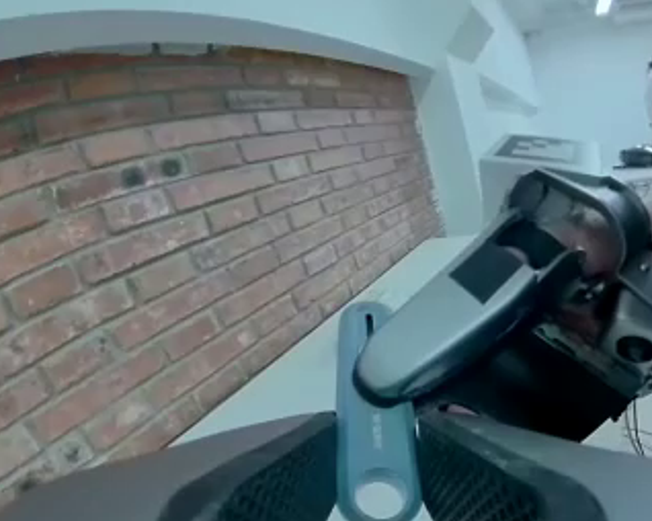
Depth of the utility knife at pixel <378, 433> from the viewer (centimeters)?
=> 10.3 cm
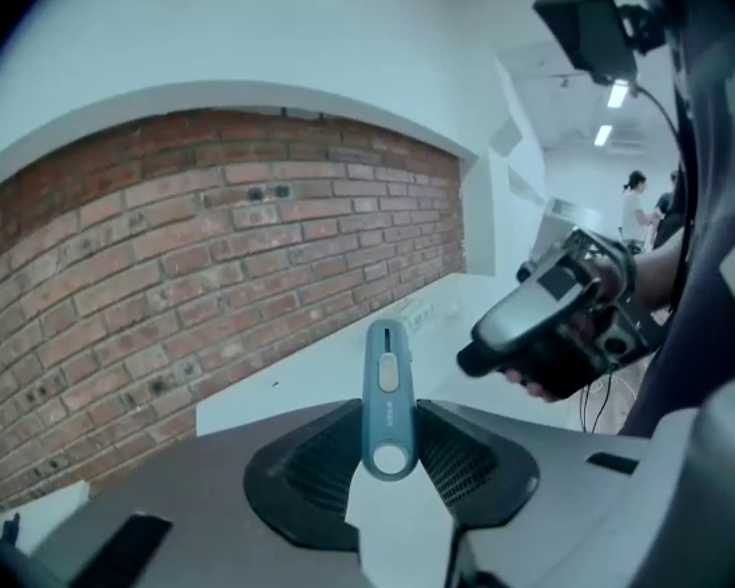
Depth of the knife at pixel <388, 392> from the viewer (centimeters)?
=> 9.8 cm
